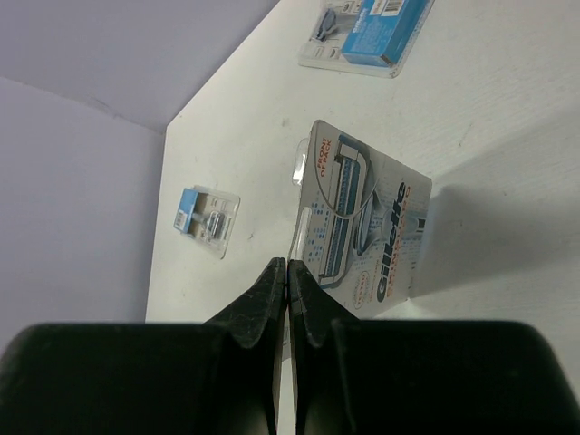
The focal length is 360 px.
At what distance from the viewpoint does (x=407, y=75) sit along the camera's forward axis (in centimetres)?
36.0

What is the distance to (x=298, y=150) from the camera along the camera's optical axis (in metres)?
0.444

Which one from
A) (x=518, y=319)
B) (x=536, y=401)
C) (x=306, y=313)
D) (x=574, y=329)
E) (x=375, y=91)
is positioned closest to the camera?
(x=536, y=401)

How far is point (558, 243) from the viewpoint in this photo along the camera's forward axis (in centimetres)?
23.2

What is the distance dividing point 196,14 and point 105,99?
0.349m

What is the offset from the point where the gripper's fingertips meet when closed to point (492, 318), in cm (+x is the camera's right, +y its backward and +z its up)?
(14.9, -10.3, -5.4)

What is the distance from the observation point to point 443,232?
294 millimetres

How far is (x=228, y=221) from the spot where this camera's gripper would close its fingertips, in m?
0.434

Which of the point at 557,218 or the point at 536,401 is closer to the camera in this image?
the point at 536,401

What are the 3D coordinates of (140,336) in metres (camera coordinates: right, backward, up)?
(-0.014, -0.033, -0.011)

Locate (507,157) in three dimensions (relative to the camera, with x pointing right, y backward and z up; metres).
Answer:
(0.167, -0.268, 0.045)

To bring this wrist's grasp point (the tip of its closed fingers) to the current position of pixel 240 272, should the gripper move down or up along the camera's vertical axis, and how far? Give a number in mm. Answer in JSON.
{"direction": "down", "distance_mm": 62}

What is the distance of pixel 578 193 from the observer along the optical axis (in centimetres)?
22.9

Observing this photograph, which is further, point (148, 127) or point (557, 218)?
point (148, 127)

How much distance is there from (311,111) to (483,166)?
0.247 meters

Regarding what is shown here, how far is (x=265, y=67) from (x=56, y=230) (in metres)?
0.555

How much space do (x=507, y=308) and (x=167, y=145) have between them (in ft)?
2.790

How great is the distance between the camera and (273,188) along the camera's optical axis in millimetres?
501

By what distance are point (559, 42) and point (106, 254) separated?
0.843 metres

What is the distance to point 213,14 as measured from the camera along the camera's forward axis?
64.2cm

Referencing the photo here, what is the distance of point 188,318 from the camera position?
61.6 centimetres

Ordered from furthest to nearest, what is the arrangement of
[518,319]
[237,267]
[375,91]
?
[237,267] > [375,91] > [518,319]

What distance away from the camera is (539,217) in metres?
0.243

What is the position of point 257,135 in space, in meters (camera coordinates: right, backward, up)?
(-0.048, -0.565, 0.128)

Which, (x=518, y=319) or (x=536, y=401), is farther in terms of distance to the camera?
(x=518, y=319)

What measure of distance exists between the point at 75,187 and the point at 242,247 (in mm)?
505

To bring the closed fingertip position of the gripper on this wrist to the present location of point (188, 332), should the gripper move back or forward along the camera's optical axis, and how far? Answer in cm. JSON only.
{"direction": "back", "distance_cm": 11.4}
